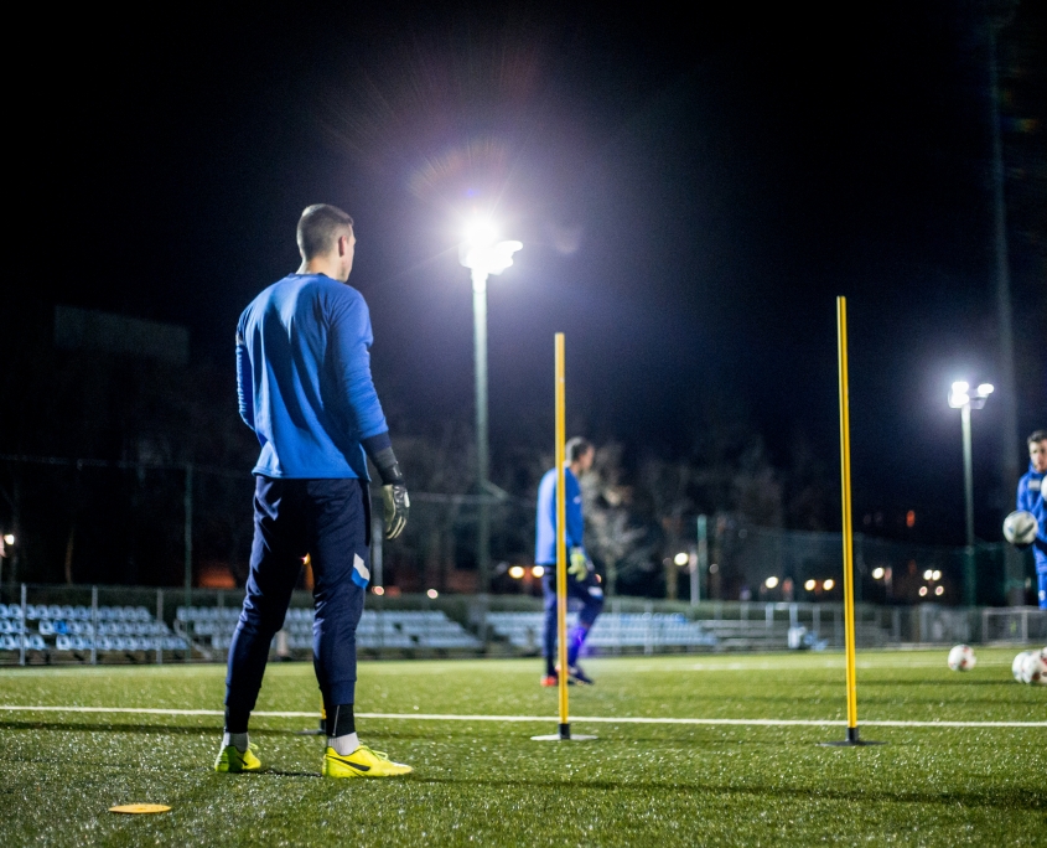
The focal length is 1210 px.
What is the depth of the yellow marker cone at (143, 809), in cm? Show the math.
Endpoints: (109, 808), (171, 808)
Actual size: about 17.5 cm
Size in the image = 171 - 109 = 62 px
Depth = focal length * actual size / size in the image = 1210 * 17.5 / 62 = 341.5 cm
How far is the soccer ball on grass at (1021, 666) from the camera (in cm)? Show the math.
Endpoints: (1023, 651), (1017, 682)
Actual size: about 26.7 cm
Size in the image = sqrt((1023 - 1017)^2 + (682 - 651)^2) = 32 px
Depth = focal length * actual size / size in the image = 1210 * 26.7 / 32 = 1009.6 cm
